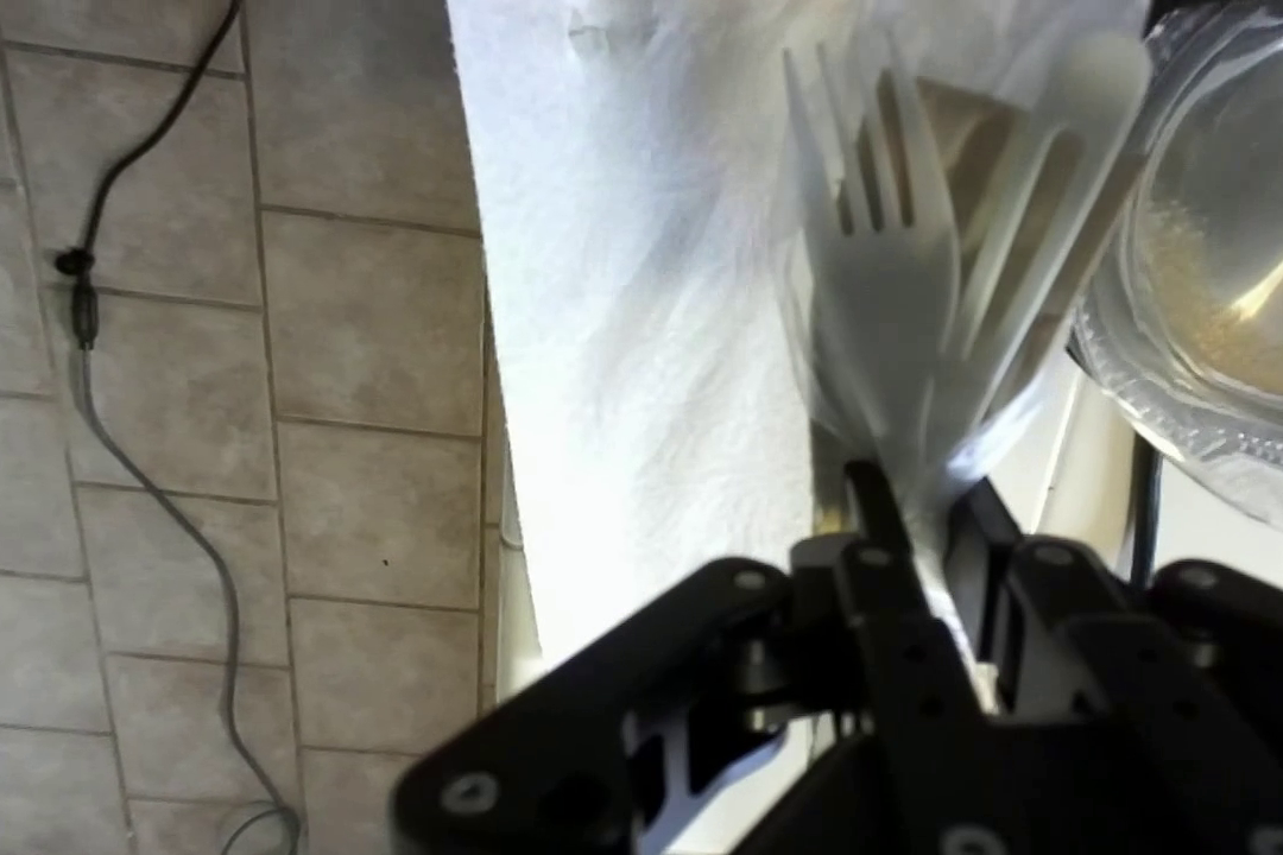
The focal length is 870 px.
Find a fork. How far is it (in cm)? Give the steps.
Pixel: (880, 239)
Endpoints: (809, 258), (956, 245)
Span in pixels = sqrt((956 - 809)^2 + (258 - 245)^2) = 148 px
Physical span ≈ 3.0 cm
Distance = focal length * physical span / span in pixels = 870 * 3.0 / 148 = 17.6 cm
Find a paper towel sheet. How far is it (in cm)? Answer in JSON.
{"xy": [621, 90], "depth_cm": 26.8}
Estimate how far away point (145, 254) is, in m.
1.190
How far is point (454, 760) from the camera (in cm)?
8.8
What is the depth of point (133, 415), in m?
1.277
